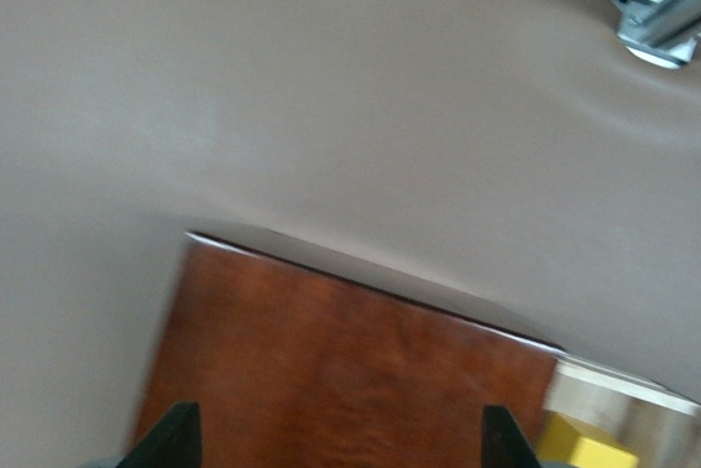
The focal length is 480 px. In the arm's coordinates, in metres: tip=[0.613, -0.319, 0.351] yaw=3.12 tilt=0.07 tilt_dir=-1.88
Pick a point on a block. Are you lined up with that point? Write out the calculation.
Block: pixel (585, 457)
Spot straight below the gripper: (351, 339)
Offset right in the picture: about 0.175 m
Offset up in the picture: about -0.104 m
Picture right, in the arm's axes = (cos(yaw), sin(yaw)) = (cos(3.12), sin(3.12)) = (-1.000, 0.022)
Picture up, in the arm's axes = (-sin(yaw), cos(yaw)) = (-0.022, -1.000)
Move = offset right * picture right + offset up * picture up = 0.175 * (-1.000, 0.022) + (-0.104) * (-0.022, -1.000) = (-0.173, 0.108) m
Target = tip + move = (0.613, -0.319) + (-0.173, 0.108) = (0.440, -0.211) m
Distance to move = sqrt((-0.173)^2 + 0.108^2) = 0.204 m
Lined up (within 0.02 m)? 0.204 >= 0.02, so no
